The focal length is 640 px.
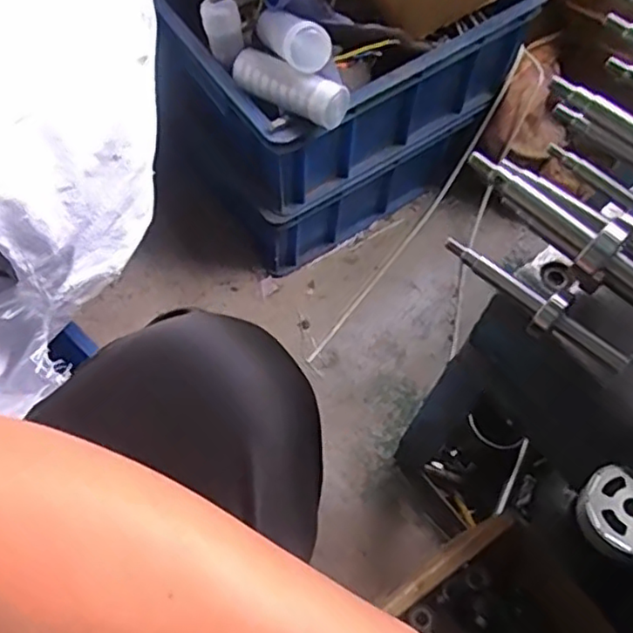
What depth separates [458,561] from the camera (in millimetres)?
564

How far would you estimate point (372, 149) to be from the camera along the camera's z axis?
81.2 cm

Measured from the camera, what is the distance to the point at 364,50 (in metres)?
0.687

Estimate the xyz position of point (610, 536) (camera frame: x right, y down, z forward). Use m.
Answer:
(0.166, 0.124, 0.360)

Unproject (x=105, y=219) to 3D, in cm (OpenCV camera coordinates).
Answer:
(-20.3, -9.4, 61.4)

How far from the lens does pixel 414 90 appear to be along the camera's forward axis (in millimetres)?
742

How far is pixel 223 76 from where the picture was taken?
2.267 feet

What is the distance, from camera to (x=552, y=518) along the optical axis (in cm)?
69.4

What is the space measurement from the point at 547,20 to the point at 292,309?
524 millimetres

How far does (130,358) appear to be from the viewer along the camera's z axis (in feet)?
1.159

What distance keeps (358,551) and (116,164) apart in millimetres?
513

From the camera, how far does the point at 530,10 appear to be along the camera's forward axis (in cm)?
76.2

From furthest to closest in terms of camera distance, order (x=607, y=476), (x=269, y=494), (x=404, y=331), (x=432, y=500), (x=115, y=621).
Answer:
(x=404, y=331), (x=432, y=500), (x=607, y=476), (x=269, y=494), (x=115, y=621)

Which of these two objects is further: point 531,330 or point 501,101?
point 501,101

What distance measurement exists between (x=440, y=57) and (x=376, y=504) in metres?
0.534

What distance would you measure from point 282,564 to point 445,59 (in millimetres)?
638

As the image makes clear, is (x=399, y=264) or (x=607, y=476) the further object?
(x=399, y=264)

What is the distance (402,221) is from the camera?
38.19 inches

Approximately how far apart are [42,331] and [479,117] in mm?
636

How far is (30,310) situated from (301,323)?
37.9 cm

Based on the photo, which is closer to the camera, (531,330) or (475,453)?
(531,330)

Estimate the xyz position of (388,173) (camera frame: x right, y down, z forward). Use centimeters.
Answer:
(9.8, -19.5, 86.6)

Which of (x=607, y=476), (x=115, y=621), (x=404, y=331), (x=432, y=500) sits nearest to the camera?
(x=115, y=621)
